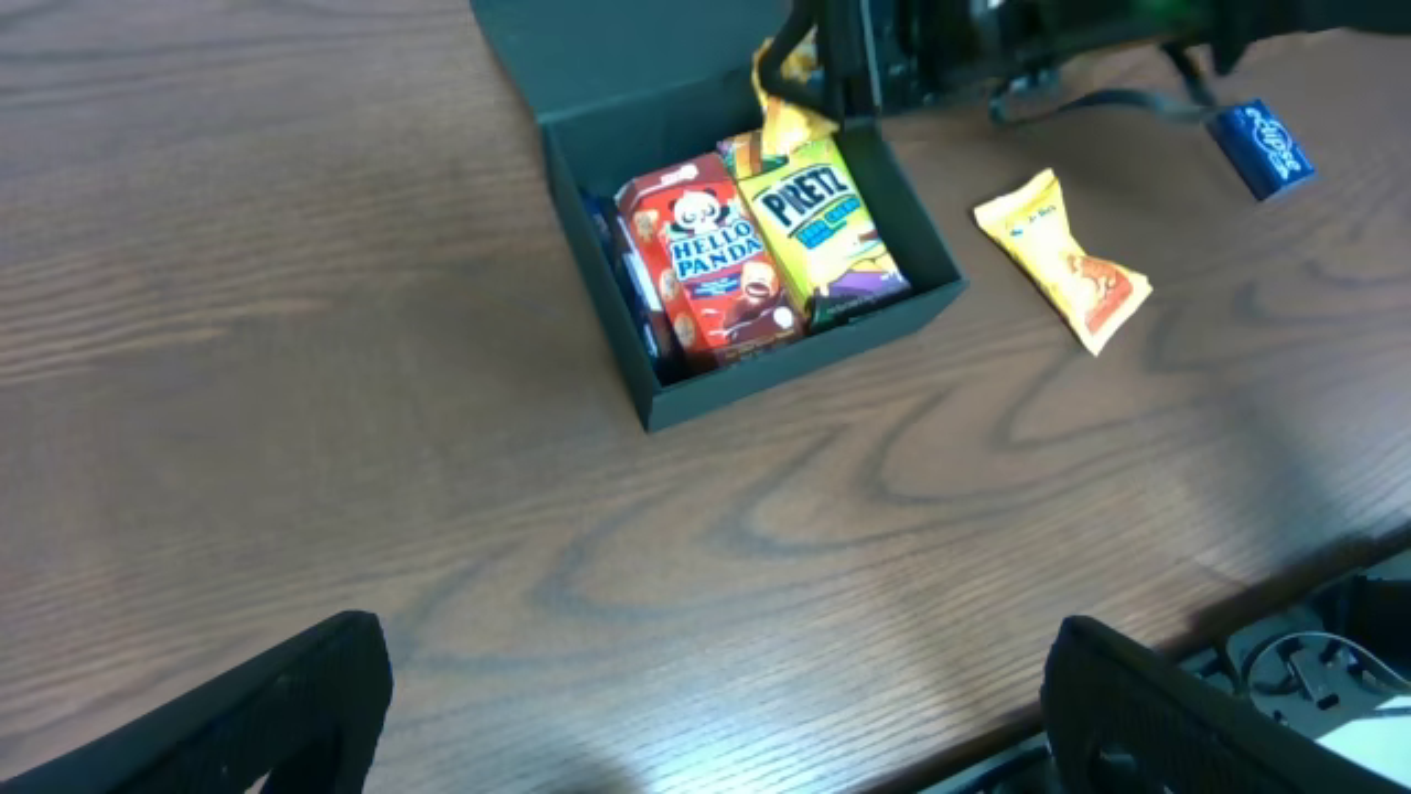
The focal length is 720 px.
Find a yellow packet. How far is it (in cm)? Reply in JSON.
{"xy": [1094, 290], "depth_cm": 49.6}
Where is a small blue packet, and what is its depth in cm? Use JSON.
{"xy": [1257, 142], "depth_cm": 55.1}
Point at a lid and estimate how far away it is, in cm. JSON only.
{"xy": [589, 51], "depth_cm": 45.2}
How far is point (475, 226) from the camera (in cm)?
47.7
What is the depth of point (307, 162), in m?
0.48
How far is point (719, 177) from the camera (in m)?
0.46
